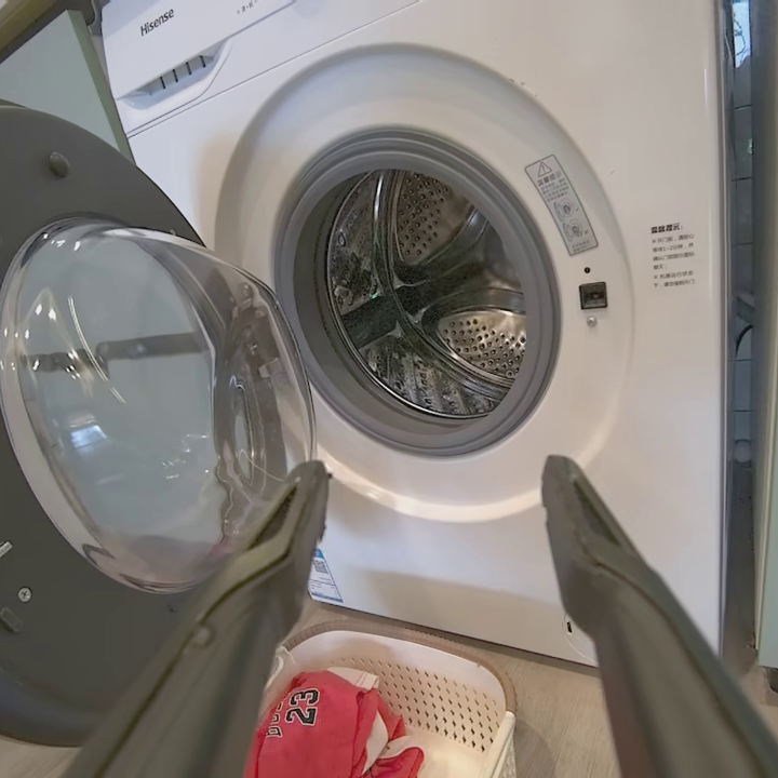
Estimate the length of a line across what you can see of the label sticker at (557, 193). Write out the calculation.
Real size ≈ 8.1 cm
Opposite edges: (540, 160), (586, 249)
Size in pixels = √((586 - 540)² + (249 - 160)²) = 100 px
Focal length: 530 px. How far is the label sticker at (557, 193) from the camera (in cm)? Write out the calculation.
Distance = focal length · real size / size in pixels = 530 · 8.1 / 100 = 42.9 cm
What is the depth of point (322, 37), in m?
0.45
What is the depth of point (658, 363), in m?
0.44
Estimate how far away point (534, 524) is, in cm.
57.4
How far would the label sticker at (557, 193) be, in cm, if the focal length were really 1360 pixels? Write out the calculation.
Distance = focal length · real size / size in pixels = 1360 · 8.1 / 100 = 110.2 cm
